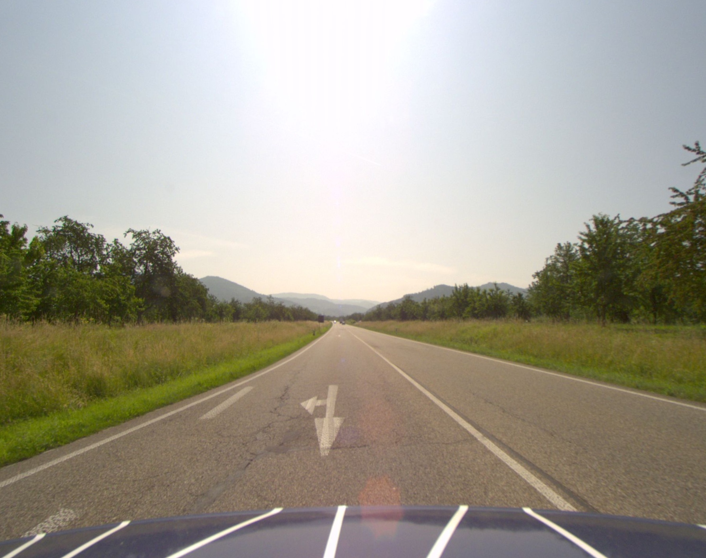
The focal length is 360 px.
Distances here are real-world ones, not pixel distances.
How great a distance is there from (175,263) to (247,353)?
21413 mm

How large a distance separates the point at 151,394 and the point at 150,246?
101 feet

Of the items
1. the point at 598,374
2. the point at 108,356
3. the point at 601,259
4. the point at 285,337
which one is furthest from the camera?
the point at 285,337

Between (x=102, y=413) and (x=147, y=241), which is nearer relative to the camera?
(x=102, y=413)

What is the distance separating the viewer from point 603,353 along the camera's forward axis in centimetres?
1251

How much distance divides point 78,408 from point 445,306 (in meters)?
59.6

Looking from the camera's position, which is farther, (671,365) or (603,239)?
(603,239)

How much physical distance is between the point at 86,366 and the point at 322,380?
19.1ft

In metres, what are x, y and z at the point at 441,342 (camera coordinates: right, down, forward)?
(6.14, 4.54, 24.99)

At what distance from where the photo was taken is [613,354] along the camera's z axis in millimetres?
12516

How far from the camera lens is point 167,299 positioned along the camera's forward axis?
109 feet

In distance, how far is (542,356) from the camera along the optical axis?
49.9 feet

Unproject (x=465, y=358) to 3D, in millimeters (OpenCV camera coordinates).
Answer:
(4839, 3498, 15410)

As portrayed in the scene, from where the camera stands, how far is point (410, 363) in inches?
549

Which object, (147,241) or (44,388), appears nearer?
(44,388)

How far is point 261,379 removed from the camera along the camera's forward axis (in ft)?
34.7

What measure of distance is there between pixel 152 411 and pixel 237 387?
9.61 ft

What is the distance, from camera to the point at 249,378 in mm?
10782

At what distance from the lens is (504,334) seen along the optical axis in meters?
20.9

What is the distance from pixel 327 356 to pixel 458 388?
31.2 feet

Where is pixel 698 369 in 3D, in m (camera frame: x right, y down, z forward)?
(8.82, 2.35, 9.26)

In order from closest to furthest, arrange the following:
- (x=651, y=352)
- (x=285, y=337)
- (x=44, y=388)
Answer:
(x=44, y=388)
(x=651, y=352)
(x=285, y=337)

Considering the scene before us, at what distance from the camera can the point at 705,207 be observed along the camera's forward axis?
19.7 metres
